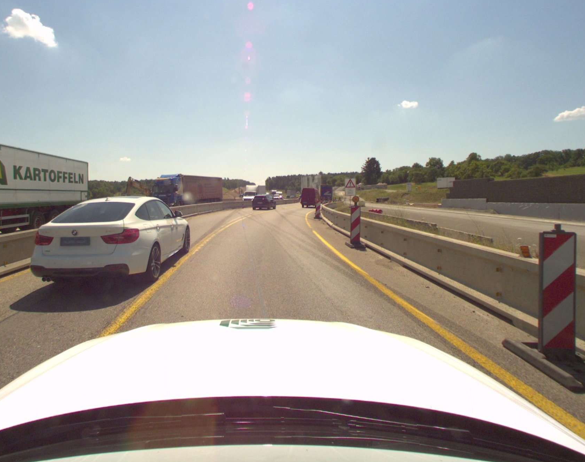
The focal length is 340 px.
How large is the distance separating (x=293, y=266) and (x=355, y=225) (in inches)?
149

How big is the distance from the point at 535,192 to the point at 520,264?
4535 cm

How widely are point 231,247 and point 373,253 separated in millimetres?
3882

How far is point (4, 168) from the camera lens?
10.8 m

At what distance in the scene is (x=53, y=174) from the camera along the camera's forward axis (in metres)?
14.0

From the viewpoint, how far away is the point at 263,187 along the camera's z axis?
54.8 metres

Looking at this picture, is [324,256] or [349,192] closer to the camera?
[324,256]

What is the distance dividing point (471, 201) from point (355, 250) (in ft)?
176

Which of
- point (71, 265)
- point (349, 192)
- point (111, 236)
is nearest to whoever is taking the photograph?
point (71, 265)

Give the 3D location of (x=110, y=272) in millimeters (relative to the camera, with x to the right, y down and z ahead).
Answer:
(-2363, 531, 4130)

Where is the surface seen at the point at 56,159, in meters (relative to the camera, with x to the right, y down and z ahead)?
(-11.22, -3.28, 14.30)

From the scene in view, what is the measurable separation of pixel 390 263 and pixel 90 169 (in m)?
17.4

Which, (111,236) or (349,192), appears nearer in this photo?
(111,236)

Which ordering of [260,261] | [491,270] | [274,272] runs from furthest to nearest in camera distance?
[260,261]
[274,272]
[491,270]

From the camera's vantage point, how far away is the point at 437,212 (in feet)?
162

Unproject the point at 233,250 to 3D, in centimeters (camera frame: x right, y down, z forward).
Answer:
(-169, 53, 924)

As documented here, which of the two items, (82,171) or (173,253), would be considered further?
(82,171)

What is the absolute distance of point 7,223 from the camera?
527 inches

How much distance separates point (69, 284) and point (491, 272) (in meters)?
5.49

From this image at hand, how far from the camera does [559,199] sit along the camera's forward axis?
43.0 meters

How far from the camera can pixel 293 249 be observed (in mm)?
9788

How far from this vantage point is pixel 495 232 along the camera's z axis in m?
25.9

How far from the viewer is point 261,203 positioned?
3337cm
